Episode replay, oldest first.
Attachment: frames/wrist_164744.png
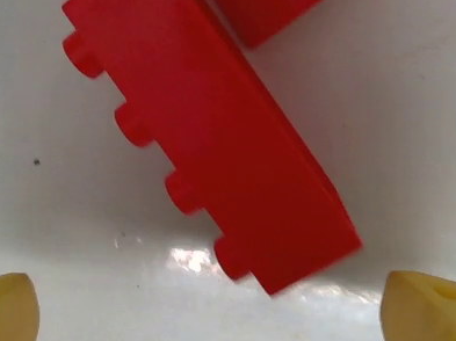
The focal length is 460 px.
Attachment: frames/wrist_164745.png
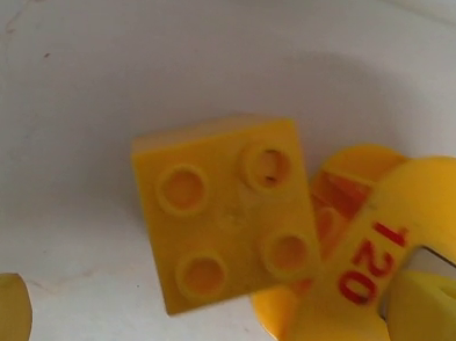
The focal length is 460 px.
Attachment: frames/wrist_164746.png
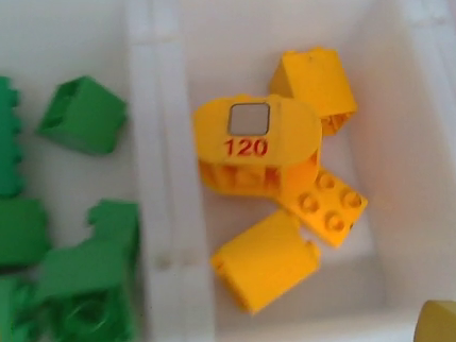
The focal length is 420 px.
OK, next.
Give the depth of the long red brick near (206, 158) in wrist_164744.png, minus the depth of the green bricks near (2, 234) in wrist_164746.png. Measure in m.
-0.106m

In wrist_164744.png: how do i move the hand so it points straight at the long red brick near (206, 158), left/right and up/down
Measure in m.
left by 0.001m; up by 0.033m

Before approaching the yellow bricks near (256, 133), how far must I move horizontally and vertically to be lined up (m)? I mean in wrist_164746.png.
right by 0.024m; up by 0.006m

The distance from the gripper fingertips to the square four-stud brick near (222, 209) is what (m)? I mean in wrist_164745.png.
approximately 0.021m

